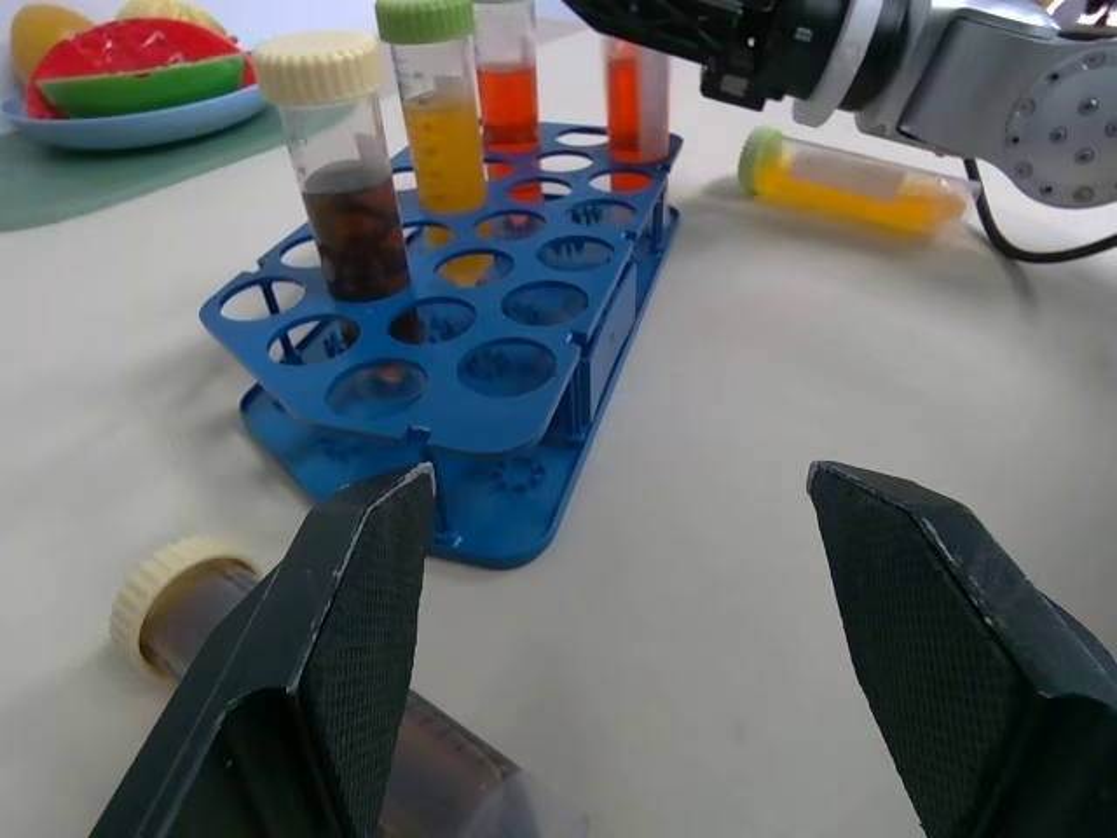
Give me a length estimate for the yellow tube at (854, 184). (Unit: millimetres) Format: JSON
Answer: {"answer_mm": 113}
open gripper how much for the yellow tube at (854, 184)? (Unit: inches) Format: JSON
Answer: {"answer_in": 1.3}
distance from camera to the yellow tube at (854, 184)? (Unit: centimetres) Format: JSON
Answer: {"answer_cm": 34.6}
